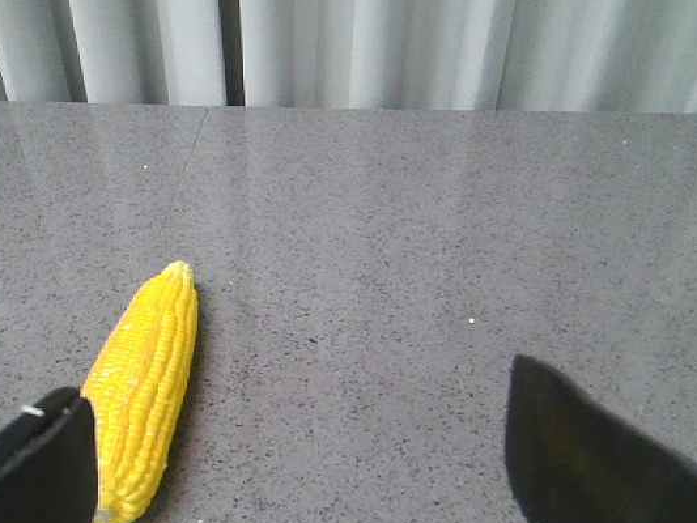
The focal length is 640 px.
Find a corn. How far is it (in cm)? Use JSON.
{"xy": [135, 385], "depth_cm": 31.8}
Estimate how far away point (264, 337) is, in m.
0.414
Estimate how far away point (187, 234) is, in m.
0.507
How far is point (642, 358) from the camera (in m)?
0.398
